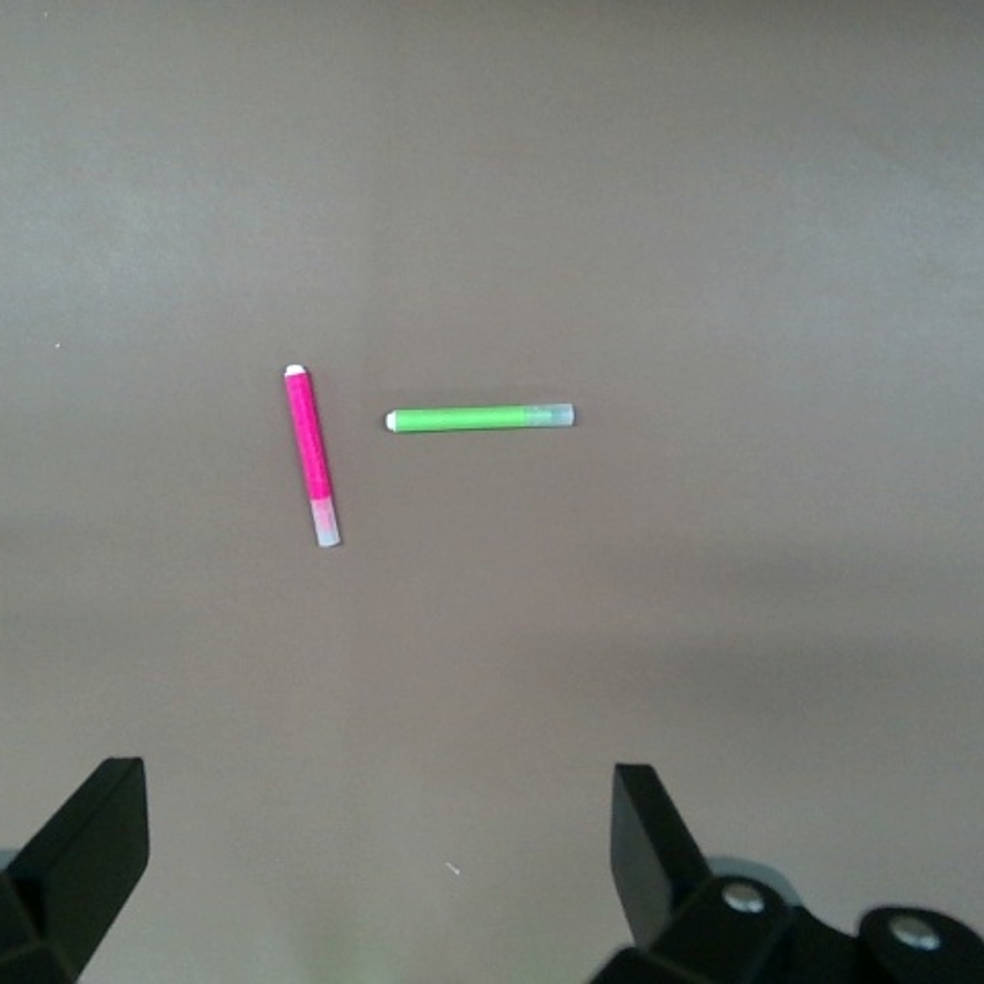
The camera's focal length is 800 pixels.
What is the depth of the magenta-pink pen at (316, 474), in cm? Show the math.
Real size ≈ 13.2 cm
Opposite edges: (294, 365), (330, 543)
Size in pixels = √((330 − 294)² + (543 − 365)²) = 182 px
Distance from the camera = focal length × real size / size in pixels = 800 × 13.2 / 182 = 58.0 cm
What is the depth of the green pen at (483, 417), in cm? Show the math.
Real size ≈ 13.4 cm
Opposite edges: (386, 421), (572, 415)
Size in pixels = √((572 − 386)² + (421 − 415)²) = 186 px
Distance from the camera = focal length × real size / size in pixels = 800 × 13.4 / 186 = 57.6 cm
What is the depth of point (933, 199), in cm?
53.9
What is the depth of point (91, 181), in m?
0.553
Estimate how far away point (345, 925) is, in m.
0.651
